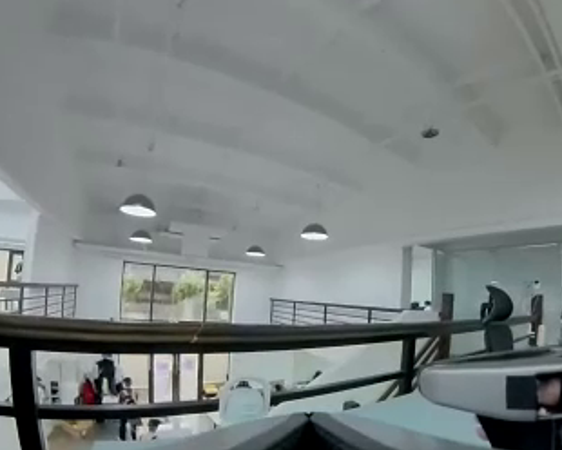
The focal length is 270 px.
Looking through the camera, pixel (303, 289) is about 600 cm away.
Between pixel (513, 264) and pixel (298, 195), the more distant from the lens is pixel (298, 195).
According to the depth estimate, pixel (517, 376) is 9 cm from the camera.
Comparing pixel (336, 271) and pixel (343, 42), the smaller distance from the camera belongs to pixel (343, 42).
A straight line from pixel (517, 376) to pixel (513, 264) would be 541 cm long.
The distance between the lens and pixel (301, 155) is 467 cm.
